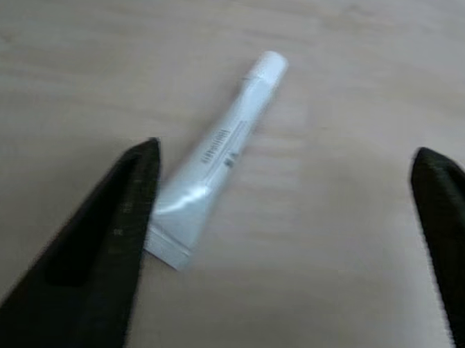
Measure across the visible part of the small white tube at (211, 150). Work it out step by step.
Physical span ≈ 7.1 cm
Endpoints: (158, 257), (259, 57)
Span in pixels = √((259 - 158)² + (257 - 57)²) = 224 px
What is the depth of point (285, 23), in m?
0.16
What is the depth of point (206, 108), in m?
0.15
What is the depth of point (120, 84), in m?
0.14
